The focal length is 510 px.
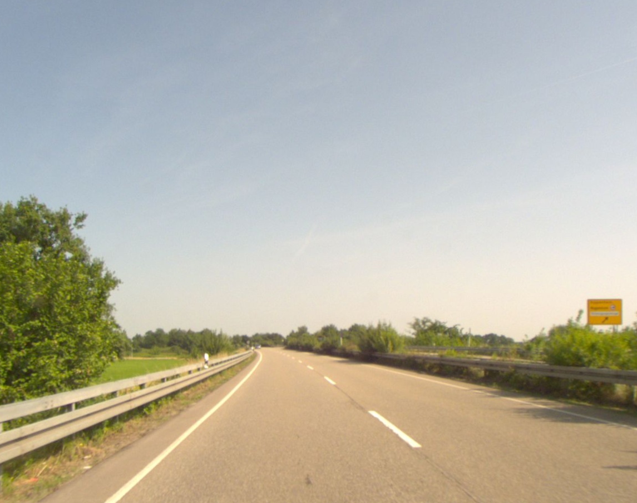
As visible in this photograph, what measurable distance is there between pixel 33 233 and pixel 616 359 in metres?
40.2

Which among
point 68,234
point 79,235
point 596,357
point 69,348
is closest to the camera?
point 69,348

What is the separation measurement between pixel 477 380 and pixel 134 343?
34.9 metres

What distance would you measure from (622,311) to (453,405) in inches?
1078

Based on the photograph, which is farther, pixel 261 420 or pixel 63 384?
pixel 261 420

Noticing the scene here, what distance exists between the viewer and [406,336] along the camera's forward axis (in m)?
34.7

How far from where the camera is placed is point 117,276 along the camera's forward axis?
148 ft

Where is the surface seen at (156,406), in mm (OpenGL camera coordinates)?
(-4072, -3800, -11813)

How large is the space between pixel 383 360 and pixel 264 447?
28.6 m

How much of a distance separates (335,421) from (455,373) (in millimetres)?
12768

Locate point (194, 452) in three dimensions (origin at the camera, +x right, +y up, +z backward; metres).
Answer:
(-1.98, -3.16, -7.48)

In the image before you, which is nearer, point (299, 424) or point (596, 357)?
point (299, 424)

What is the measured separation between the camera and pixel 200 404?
1395 centimetres

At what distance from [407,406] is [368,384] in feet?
22.8

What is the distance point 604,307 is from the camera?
1352 inches

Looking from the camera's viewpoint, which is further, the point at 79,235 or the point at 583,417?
the point at 79,235

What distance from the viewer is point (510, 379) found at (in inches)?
654

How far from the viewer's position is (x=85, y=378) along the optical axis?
12257 mm

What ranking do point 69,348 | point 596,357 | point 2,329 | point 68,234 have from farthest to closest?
1. point 68,234
2. point 596,357
3. point 69,348
4. point 2,329

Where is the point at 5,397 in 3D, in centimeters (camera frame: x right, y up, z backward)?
(-564, -256, -840)

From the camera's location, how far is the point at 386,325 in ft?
126

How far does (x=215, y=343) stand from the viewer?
58.2 m

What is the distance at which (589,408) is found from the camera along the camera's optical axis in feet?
38.6
